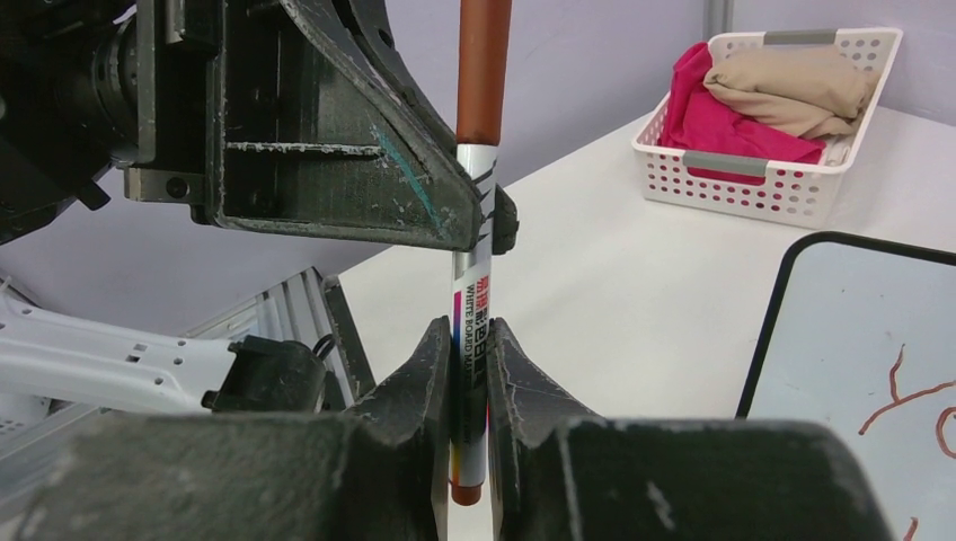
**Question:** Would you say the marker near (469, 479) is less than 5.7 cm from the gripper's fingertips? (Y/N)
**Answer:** Y

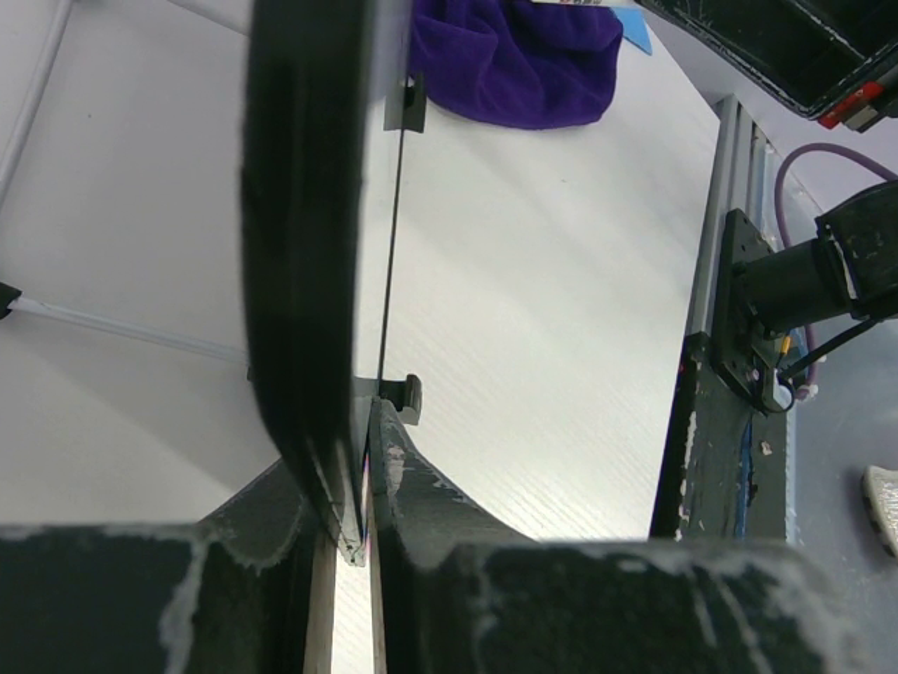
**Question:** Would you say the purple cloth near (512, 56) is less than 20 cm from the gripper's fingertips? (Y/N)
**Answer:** N

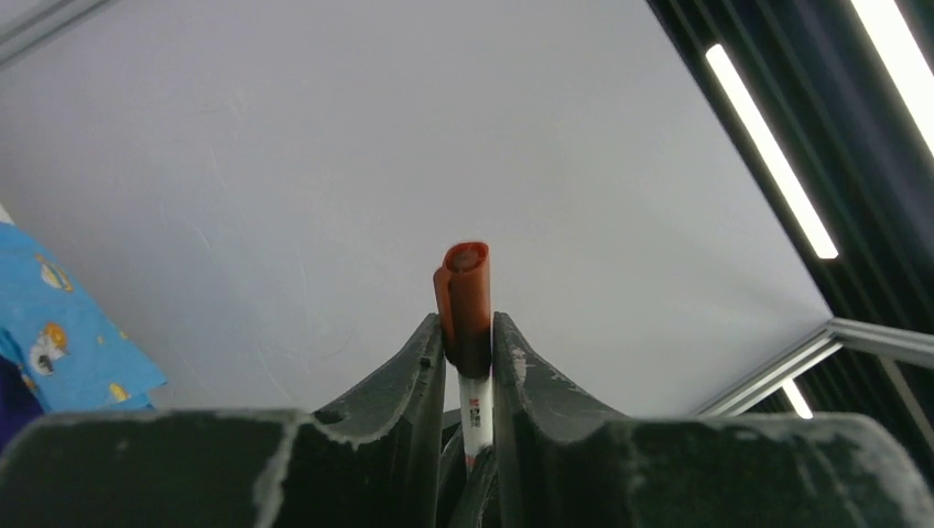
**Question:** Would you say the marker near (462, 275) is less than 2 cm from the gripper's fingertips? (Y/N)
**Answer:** N

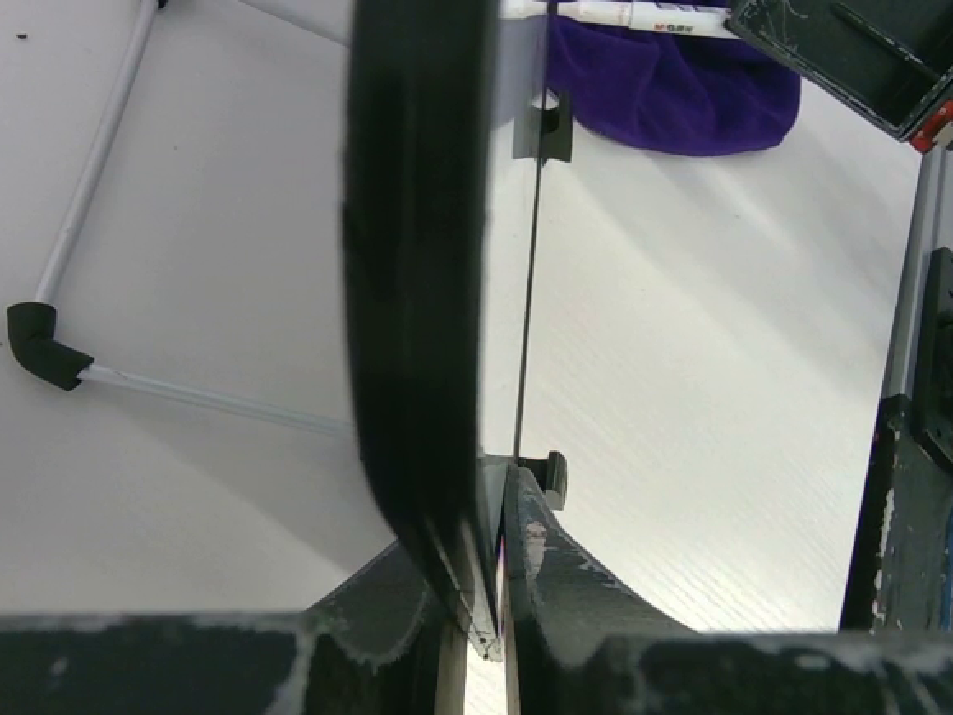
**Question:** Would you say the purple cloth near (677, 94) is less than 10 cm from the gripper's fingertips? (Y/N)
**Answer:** N

